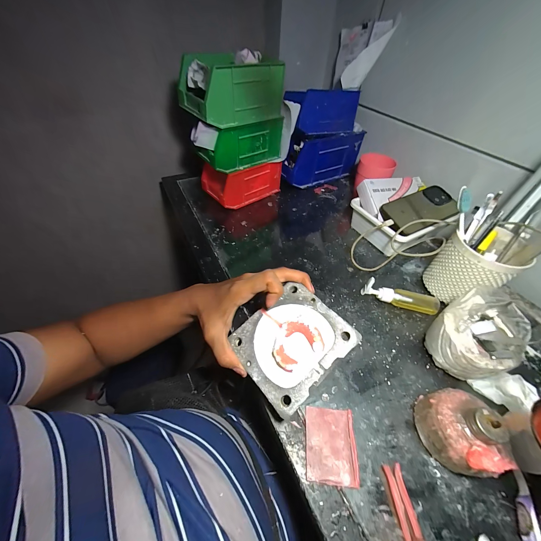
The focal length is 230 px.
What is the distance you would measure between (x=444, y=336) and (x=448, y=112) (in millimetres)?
597

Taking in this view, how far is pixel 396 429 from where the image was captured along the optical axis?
270mm

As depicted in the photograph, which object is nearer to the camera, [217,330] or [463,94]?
[217,330]

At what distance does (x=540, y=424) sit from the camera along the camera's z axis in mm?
194

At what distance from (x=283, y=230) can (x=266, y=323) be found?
0.832ft

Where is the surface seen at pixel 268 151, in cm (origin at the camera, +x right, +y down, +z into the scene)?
(-0.3, -25.5, 49.4)

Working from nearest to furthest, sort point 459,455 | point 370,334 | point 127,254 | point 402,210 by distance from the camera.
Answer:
point 459,455 < point 370,334 < point 402,210 < point 127,254

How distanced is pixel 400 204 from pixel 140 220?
0.706 metres

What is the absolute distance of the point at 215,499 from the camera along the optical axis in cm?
24.0

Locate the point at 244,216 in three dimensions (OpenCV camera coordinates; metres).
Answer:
(-0.059, -0.121, 0.518)

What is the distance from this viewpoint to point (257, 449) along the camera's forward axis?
0.334 metres

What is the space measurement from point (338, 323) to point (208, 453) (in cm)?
22.0

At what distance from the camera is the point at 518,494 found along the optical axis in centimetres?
23.1

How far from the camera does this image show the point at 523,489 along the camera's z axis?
0.231m

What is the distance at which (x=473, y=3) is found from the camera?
0.437m

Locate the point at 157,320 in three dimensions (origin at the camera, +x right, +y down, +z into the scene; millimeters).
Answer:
(-170, 75, 346)

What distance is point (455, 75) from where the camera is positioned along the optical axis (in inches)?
20.48

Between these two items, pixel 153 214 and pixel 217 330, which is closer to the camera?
pixel 217 330

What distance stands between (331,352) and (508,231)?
336 millimetres

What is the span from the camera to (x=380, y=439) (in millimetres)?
263

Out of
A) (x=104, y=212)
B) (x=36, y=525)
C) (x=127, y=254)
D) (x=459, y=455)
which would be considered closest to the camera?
(x=36, y=525)

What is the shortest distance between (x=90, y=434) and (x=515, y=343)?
1.554ft
